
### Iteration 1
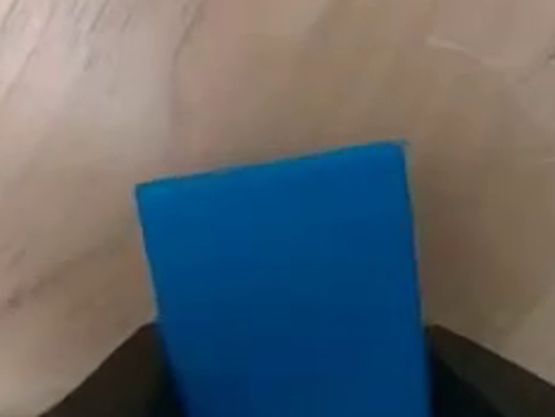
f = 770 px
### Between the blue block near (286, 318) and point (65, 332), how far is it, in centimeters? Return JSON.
{"answer_cm": 3.5}

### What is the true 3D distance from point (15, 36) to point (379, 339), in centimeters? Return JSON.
{"answer_cm": 5.6}

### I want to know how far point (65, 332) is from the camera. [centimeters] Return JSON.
{"answer_cm": 10.0}

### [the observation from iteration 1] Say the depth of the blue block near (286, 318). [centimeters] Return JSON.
{"answer_cm": 8.1}


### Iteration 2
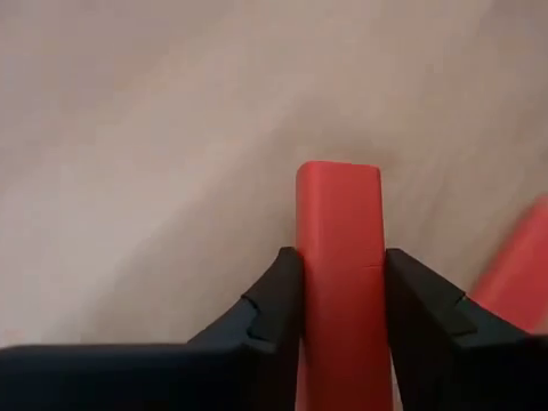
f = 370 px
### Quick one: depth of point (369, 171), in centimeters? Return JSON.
{"answer_cm": 10.0}

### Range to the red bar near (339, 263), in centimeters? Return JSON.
{"answer_cm": 9.1}


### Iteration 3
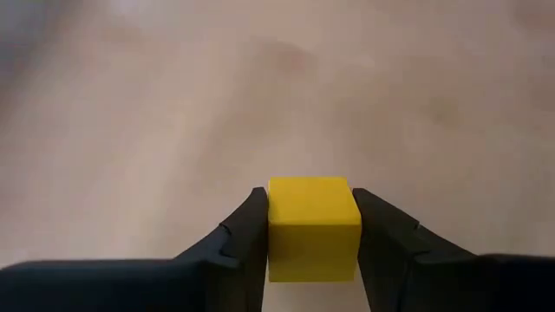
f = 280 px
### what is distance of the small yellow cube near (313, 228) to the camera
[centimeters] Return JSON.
{"answer_cm": 8.4}

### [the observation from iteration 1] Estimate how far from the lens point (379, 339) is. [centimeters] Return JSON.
{"answer_cm": 8.3}


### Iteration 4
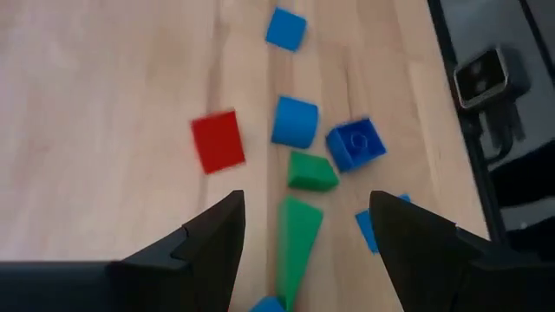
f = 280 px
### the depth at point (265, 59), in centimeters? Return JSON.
{"answer_cm": 23.9}

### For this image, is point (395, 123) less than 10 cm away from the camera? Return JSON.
{"answer": false}

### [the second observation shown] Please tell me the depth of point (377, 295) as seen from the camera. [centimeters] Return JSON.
{"answer_cm": 9.1}

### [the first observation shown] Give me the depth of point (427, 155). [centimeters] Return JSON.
{"answer_cm": 9.7}


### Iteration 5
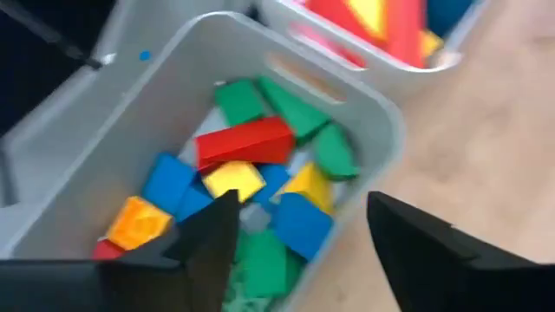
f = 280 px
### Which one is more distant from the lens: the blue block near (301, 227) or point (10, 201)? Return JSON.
{"answer": "point (10, 201)"}

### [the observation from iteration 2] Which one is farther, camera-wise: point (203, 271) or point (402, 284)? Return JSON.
{"answer": "point (203, 271)"}

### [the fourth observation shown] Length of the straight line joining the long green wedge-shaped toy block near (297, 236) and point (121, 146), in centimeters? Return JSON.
{"answer_cm": 13.1}

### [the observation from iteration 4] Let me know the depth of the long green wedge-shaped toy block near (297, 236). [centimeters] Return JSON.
{"answer_cm": 16.7}

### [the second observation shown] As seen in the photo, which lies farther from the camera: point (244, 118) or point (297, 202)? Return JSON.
{"answer": "point (244, 118)"}

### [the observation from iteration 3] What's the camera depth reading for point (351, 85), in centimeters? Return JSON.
{"answer_cm": 17.0}

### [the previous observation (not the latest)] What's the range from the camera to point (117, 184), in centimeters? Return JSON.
{"answer_cm": 18.0}

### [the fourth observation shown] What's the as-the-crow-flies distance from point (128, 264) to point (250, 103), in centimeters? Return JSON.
{"answer_cm": 19.4}

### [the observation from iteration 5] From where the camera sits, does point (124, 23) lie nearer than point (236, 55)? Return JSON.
{"answer": false}

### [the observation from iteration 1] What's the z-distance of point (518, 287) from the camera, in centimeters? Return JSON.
{"answer_cm": 10.1}

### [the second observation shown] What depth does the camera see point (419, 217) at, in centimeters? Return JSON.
{"answer_cm": 14.7}

